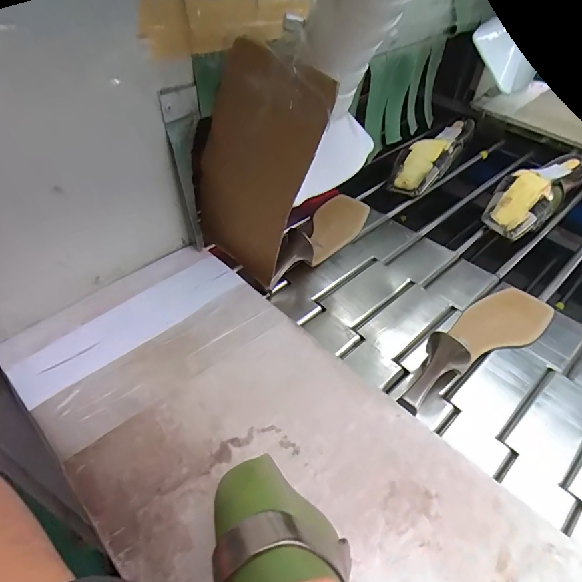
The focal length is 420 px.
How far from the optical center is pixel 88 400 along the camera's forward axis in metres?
0.378

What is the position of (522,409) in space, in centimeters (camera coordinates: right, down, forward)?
(25.0, 12.7, 44.7)

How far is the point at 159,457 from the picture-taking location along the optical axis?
0.345 meters

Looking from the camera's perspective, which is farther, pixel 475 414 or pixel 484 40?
pixel 484 40

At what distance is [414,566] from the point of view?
0.299 m

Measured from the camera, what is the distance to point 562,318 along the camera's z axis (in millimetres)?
538

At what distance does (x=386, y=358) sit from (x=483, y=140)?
2.048 ft

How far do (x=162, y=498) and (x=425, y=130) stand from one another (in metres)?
0.728

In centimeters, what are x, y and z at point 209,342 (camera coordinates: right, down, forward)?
(-8.4, 5.2, 42.7)

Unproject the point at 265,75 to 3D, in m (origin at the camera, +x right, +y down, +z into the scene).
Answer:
(-0.024, -0.204, 0.392)

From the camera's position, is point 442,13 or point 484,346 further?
point 442,13

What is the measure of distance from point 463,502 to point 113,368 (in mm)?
330

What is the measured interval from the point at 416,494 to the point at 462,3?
2.360 feet

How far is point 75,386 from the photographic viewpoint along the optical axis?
0.388m

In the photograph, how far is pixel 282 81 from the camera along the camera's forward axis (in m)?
0.394

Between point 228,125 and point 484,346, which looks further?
point 484,346

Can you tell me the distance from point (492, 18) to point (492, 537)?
78.8 centimetres

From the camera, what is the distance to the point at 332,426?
0.374 meters

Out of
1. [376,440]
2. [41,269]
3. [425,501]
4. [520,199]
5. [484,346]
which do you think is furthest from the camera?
[520,199]

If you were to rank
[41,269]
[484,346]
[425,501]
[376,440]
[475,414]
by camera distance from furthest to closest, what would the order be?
[484,346]
[475,414]
[41,269]
[376,440]
[425,501]

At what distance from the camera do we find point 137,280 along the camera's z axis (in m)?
0.480

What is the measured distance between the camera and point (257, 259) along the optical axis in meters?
0.570

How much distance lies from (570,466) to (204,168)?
0.491 metres
